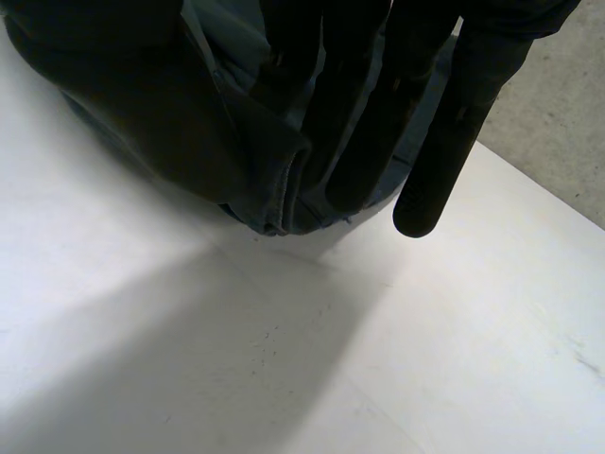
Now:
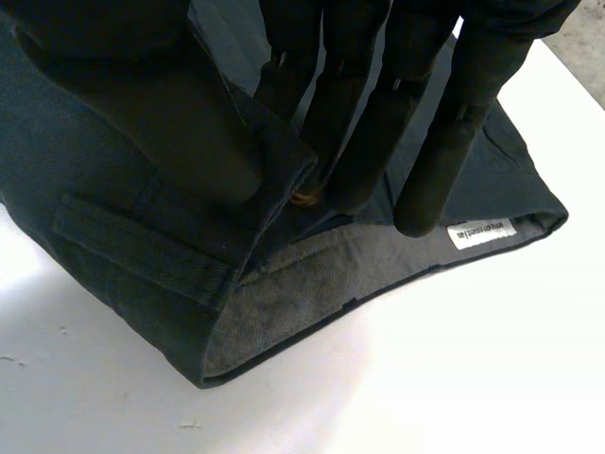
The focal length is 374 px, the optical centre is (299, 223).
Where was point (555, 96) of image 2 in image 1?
[482, 172]
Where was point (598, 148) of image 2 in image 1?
[540, 216]
